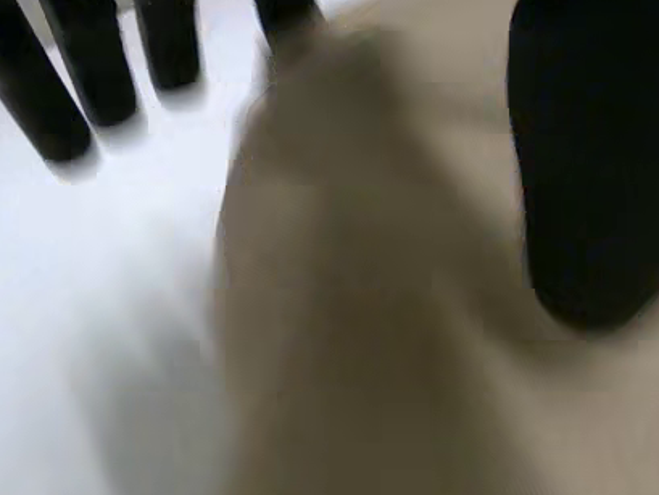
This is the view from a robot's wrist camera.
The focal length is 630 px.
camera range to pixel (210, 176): 354 millimetres.
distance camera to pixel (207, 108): 412 millimetres.
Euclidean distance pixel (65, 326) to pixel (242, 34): 286 millimetres.
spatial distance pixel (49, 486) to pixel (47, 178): 230 millimetres.
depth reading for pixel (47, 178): 398 millimetres.
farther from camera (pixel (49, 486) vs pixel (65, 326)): Pixel (65, 326).
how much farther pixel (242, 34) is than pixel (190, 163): 118 millimetres.
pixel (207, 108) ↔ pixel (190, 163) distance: 60 millimetres.
